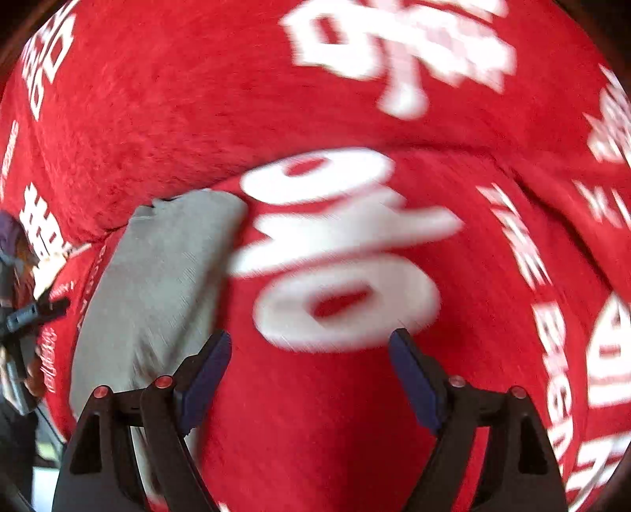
Under 9 centimeters from the camera, the surface at (280, 105)? Answer yes or no.
=> No
Estimate depth: the surface at (319, 134). Answer in cm. Answer in a sentence.
=> The depth is 19.8 centimeters.
Which has the lower depth value, the surface at (276, 458) or the garment at pixel (158, 284)? Answer in a sentence.
=> The surface at (276, 458) is the nearer one.
